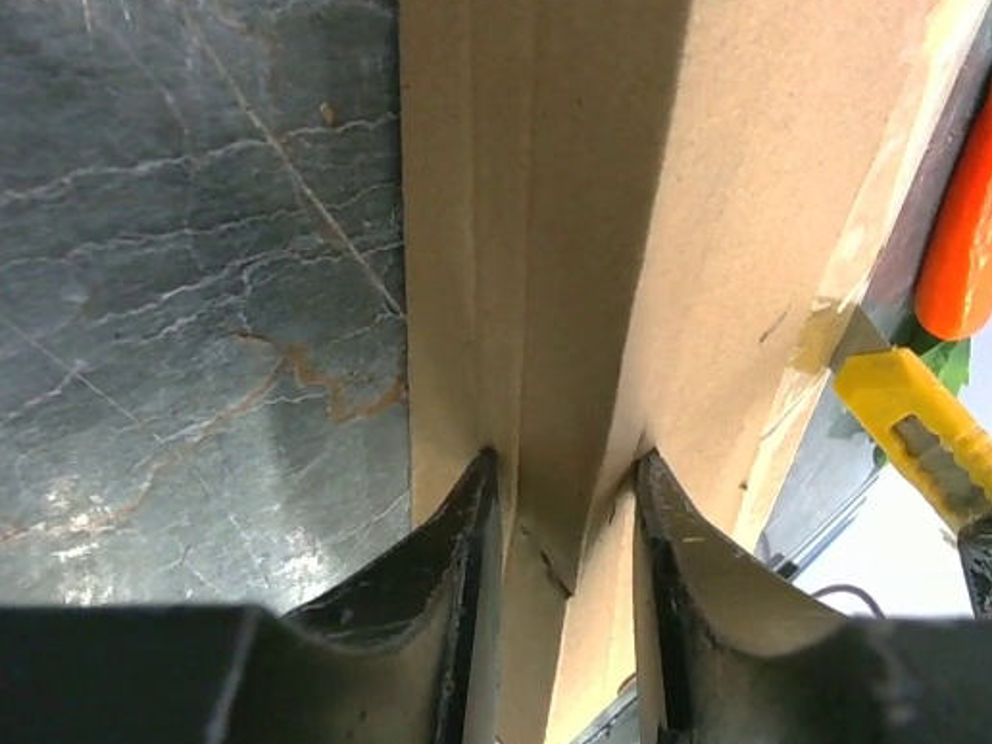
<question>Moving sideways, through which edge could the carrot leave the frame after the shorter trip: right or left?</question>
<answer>right</answer>
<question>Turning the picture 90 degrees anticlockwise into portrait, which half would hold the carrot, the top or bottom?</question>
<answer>top</answer>
